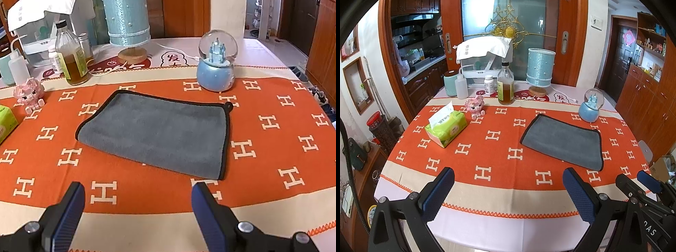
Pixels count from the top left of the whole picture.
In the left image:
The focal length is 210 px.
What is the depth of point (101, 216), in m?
0.318
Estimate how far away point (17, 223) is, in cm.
31.3
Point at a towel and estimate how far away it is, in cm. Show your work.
Location: (153, 131)
Edges: (80, 124), (229, 142)
Apparent size = sqrt((229 - 80)^2 + (142 - 124)^2) = 150 px
Actual size ≈ 30.1 cm
Depth = focal length * actual size / apparent size = 210 * 30.1 / 150 = 42.1 cm
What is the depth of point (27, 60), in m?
0.745
